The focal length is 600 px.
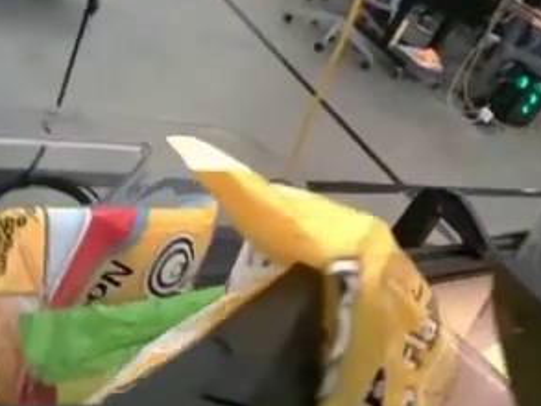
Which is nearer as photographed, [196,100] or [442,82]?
[196,100]

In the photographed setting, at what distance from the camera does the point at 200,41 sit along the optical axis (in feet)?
9.741

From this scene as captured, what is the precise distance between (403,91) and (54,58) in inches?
93.91

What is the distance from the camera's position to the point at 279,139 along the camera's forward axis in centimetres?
253.3

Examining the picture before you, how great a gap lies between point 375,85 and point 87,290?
12.301 ft

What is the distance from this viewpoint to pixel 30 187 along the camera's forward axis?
18.3 cm

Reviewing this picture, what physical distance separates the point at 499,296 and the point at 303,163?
2.384 metres

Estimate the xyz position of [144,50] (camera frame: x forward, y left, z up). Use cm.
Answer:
(261.3, 52.7, 65.4)

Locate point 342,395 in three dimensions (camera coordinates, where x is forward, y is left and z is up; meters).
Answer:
(0.090, -0.011, -0.029)

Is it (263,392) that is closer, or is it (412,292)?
(263,392)

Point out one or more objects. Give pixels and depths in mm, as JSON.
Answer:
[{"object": "yellow ramen packet", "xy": [333, 270], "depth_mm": 89}]

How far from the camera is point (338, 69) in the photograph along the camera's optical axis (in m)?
3.670

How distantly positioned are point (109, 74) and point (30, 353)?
229.7 cm

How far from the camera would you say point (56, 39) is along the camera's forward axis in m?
2.357

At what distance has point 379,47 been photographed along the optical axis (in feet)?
13.567

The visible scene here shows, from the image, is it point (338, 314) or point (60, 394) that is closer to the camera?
point (338, 314)

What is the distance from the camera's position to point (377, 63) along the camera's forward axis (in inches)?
163.24

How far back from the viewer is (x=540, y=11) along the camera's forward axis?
417.2 cm
